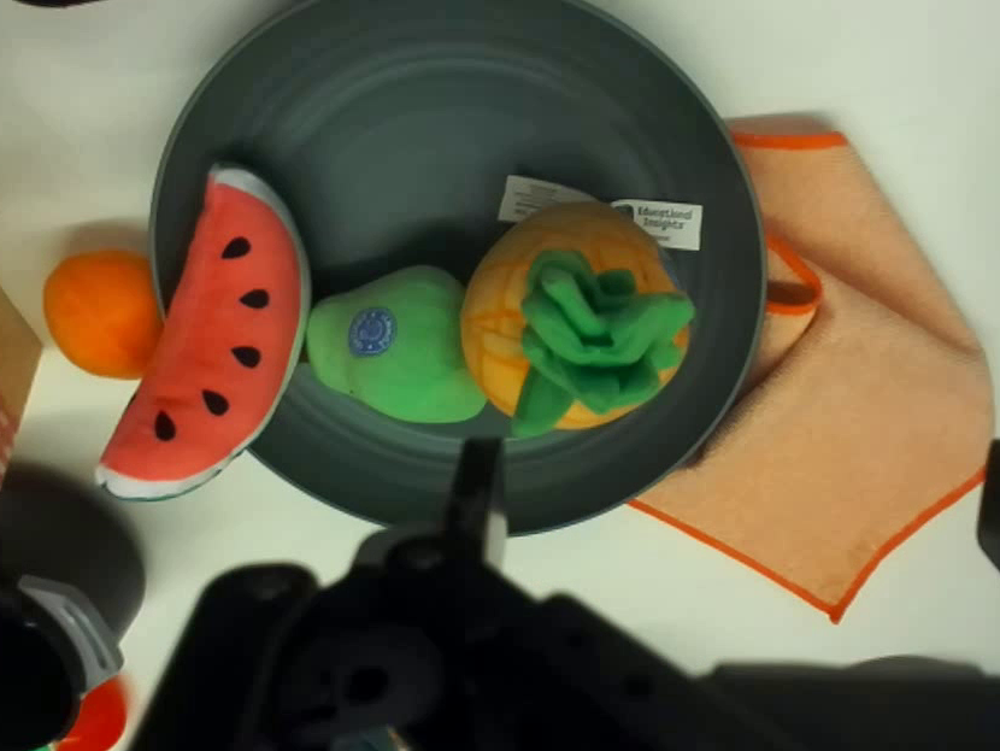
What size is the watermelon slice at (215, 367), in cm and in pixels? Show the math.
Actual size ≈ 12.2 cm
Edge pixels: (166, 497), (279, 199)
Size in the image = √((279 - 166)² + (497 - 199)²) = 319 px
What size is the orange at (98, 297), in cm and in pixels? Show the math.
Actual size ≈ 5.2 cm
Edge pixels: (88, 253), (117, 378)
Size in the image = √((117 - 88)² + (378 - 253)²) = 128 px
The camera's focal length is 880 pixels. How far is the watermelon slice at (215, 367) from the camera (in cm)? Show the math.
Depth = focal length × actual size / size in the image = 880 × 12.2 / 319 = 33.7 cm
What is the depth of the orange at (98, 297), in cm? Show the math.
Depth = focal length × actual size / size in the image = 880 × 5.2 / 128 = 35.8 cm
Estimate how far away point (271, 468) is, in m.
0.403
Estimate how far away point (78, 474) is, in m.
0.440
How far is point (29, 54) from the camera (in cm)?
34.7
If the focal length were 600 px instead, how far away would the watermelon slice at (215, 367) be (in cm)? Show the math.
Depth = focal length × actual size / size in the image = 600 × 12.2 / 319 = 22.9 cm
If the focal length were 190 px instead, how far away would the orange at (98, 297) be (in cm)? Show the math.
Depth = focal length × actual size / size in the image = 190 × 5.2 / 128 = 7.7 cm
